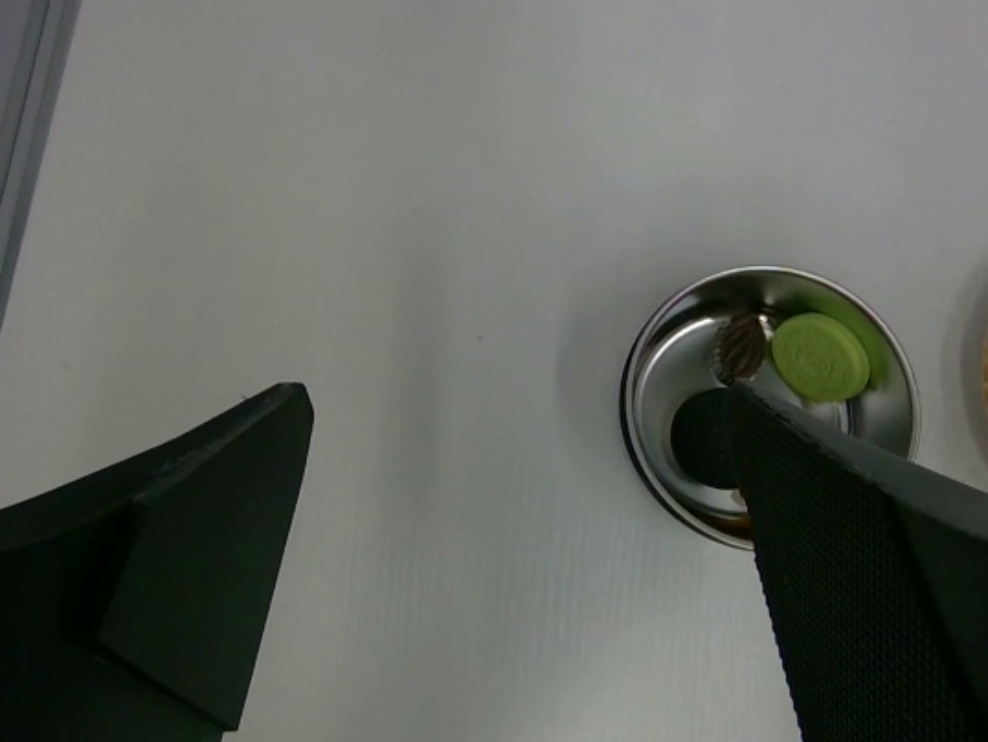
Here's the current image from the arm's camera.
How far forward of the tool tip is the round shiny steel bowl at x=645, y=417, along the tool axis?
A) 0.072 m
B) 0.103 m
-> B
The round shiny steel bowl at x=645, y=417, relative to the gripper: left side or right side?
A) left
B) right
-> B
